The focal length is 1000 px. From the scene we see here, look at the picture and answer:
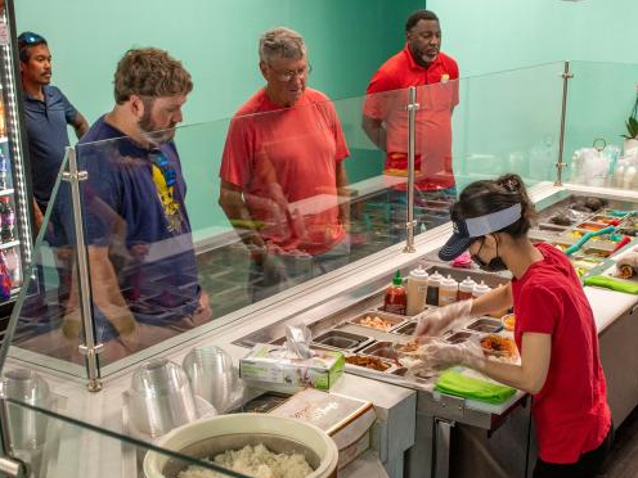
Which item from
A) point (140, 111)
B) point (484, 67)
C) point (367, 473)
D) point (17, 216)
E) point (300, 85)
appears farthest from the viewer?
point (484, 67)

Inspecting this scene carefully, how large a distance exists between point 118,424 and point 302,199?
1.25 metres

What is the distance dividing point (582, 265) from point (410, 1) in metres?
5.52

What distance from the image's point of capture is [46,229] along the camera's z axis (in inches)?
113

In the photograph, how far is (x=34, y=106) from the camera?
5702 mm

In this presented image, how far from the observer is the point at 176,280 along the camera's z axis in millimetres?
3274

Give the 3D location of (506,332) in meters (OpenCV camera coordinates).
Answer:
(0.72, 0.36, 3.80)

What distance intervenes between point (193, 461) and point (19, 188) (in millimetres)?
4599

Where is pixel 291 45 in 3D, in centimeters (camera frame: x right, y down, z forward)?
(-10, -73, 388)

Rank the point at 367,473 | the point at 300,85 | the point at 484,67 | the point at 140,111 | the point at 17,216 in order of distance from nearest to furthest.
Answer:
the point at 367,473, the point at 140,111, the point at 300,85, the point at 17,216, the point at 484,67

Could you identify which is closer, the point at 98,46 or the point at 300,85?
the point at 300,85

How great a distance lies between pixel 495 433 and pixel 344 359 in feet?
1.91

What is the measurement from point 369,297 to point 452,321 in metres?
0.52

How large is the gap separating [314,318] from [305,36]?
501 cm

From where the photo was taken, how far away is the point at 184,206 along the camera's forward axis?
3.27 meters

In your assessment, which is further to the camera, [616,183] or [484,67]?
[484,67]

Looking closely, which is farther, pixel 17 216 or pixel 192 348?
pixel 17 216

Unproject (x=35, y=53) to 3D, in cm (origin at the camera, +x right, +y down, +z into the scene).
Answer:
(-152, -99, 566)

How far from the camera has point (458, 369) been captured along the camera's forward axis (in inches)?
124

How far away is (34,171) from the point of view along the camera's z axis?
5.75 m

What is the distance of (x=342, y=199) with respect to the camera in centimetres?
397

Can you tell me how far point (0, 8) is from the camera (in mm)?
5395

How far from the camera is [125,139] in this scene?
10.1ft
